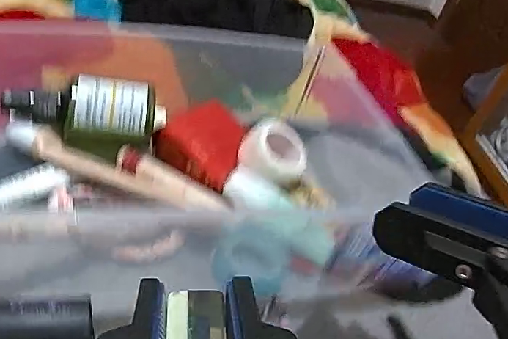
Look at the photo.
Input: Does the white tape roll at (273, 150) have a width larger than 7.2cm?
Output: Nope
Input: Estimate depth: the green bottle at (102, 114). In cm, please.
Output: 25.1cm
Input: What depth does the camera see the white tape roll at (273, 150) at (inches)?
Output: 10.7in
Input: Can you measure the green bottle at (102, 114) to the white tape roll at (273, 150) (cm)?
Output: 10.4cm
